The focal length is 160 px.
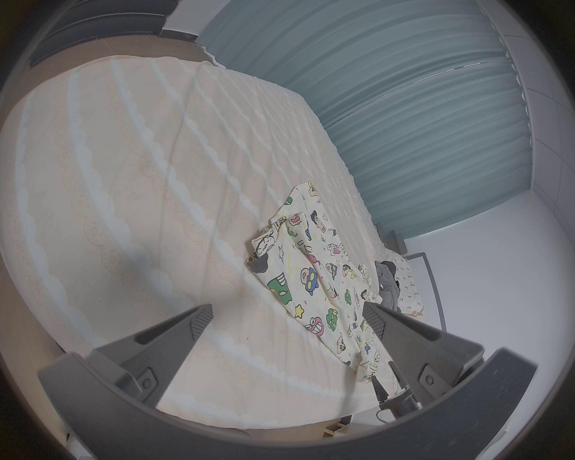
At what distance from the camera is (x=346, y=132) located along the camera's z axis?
1198 mm

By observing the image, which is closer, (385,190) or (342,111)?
(342,111)

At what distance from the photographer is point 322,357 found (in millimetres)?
234

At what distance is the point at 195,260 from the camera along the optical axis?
0.143 m

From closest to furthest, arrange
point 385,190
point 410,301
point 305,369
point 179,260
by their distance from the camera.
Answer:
point 179,260, point 305,369, point 410,301, point 385,190

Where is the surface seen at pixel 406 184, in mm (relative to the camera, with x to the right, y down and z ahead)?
(1247, -471, 1325)

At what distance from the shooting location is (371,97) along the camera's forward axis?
3.072 feet

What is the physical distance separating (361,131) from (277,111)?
1089 mm

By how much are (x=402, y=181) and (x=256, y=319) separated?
5.868 ft

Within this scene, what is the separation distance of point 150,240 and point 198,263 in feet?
0.171

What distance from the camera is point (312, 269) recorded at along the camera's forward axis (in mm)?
264

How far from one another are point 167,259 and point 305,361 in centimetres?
24.5

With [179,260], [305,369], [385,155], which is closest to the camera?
[179,260]

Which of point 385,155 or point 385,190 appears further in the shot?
point 385,190

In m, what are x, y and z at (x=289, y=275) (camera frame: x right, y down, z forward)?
(0.004, 0.067, 0.224)

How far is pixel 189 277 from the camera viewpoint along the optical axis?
5.18 inches

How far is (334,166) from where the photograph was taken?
2.700 ft

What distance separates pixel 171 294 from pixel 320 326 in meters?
0.230

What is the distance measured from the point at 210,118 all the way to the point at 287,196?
21.0 centimetres

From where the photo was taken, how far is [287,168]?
0.363 meters

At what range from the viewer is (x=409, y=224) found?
5.395 ft

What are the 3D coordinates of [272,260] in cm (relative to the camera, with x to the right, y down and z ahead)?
(-1.7, 3.8, 18.9)

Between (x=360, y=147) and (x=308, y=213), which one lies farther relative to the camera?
(x=360, y=147)
